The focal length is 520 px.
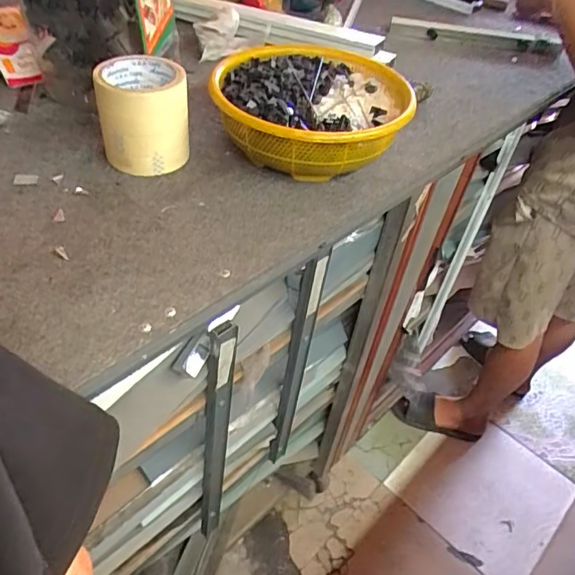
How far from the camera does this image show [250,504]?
3.905 ft

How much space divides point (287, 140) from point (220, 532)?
88.4 centimetres

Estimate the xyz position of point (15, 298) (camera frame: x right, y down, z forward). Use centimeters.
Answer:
(-22.3, 0.9, 42.6)

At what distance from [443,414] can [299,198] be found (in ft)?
3.616

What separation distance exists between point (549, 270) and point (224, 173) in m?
0.735

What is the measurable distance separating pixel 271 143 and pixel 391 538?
3.711 ft

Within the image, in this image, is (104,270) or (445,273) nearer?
(104,270)

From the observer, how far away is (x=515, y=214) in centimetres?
100.5

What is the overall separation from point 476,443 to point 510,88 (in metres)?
1.024

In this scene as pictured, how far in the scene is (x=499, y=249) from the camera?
3.658 feet

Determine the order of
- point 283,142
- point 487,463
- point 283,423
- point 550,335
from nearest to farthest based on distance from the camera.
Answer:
1. point 283,142
2. point 283,423
3. point 550,335
4. point 487,463

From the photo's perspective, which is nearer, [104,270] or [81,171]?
[104,270]

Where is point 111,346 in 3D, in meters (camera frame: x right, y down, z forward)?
(-0.136, 0.045, 0.401)

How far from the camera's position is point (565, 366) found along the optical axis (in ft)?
5.509

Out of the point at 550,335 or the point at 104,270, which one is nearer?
the point at 104,270

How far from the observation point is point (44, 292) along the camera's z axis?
0.435 meters

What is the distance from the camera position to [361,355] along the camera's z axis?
94.4cm

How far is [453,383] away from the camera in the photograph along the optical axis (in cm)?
167.2

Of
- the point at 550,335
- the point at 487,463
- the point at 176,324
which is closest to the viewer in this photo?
the point at 176,324

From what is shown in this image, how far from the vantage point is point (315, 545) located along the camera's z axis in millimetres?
1270

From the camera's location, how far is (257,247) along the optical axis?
498 mm

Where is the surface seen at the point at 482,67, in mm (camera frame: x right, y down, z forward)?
(319, -359, 847)

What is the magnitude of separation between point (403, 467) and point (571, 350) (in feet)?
2.453
